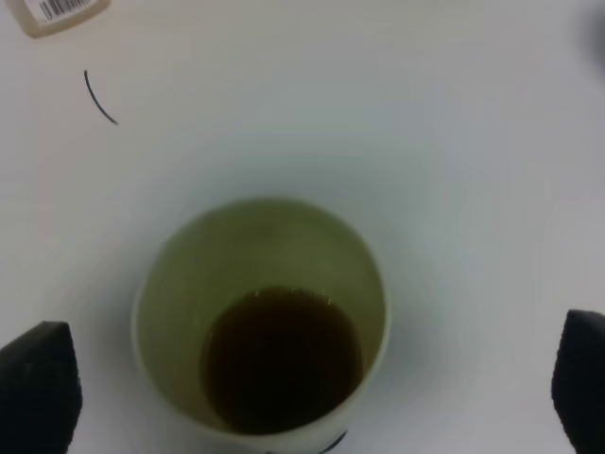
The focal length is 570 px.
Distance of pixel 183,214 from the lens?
Roughly 11.2 in.
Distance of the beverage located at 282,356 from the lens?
Roughly 9.3 in.
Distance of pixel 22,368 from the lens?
Roughly 3.8 in.
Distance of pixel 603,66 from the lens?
Roughly 12.5 in.
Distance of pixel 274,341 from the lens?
Roughly 9.3 in.
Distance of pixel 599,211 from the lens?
Roughly 10.6 in.
